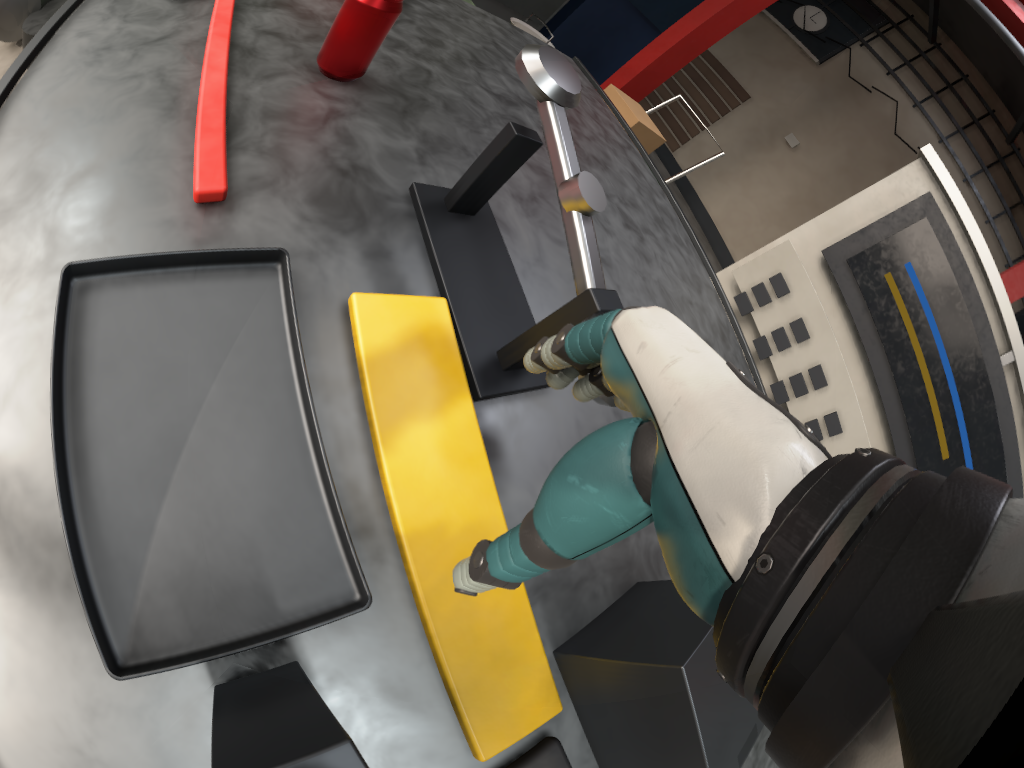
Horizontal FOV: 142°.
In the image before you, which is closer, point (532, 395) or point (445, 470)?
point (445, 470)

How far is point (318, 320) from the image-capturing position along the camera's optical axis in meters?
0.287

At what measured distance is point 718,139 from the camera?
4015 millimetres

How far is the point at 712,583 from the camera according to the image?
2.57 inches

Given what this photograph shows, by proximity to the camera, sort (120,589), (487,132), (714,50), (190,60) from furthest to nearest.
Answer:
(714,50) > (487,132) > (190,60) > (120,589)

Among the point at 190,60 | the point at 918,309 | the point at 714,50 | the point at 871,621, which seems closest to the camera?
the point at 871,621

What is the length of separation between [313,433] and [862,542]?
0.273m

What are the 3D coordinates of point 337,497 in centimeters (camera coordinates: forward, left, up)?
(23.4, 10.8, -7.1)

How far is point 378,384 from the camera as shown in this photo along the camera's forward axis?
0.941 ft

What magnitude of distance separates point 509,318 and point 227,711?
0.382 meters

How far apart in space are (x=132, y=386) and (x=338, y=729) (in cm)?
22.8

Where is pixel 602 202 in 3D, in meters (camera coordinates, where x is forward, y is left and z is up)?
(0.299, -0.071, 0.143)

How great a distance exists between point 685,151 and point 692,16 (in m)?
2.463

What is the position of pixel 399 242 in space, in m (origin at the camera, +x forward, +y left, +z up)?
(0.362, 0.106, 0.133)

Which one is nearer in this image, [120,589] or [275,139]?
[120,589]

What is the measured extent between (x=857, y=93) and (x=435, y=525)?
560.5 cm

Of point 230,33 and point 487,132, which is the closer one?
point 230,33

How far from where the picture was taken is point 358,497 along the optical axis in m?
0.262

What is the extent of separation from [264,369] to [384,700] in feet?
0.789

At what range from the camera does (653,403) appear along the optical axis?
9.8cm

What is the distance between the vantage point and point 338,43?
1.095 feet

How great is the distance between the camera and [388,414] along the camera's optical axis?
284 mm

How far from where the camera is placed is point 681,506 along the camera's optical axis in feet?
0.246
